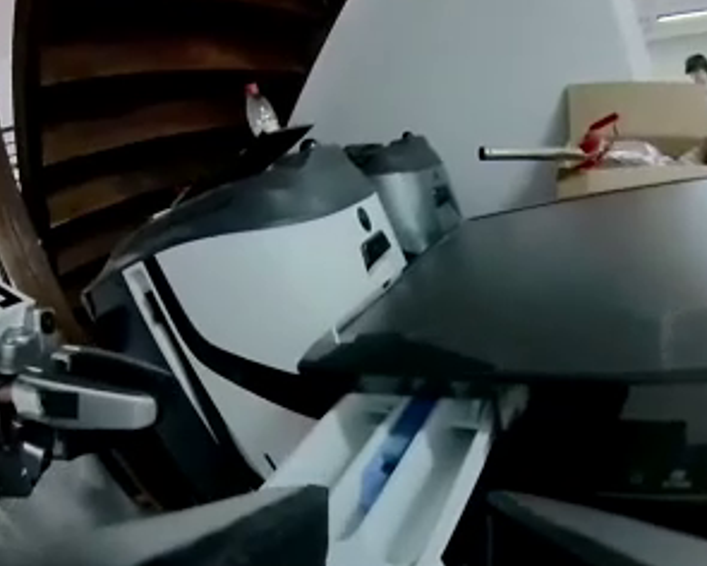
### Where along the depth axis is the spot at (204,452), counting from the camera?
~29.9 in

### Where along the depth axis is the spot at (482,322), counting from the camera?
~11.5 in

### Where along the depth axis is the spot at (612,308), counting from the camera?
~9.1 in

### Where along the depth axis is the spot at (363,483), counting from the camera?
~9.8 in

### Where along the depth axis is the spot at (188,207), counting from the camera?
~24.6 in

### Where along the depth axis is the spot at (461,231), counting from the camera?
~25.4 in

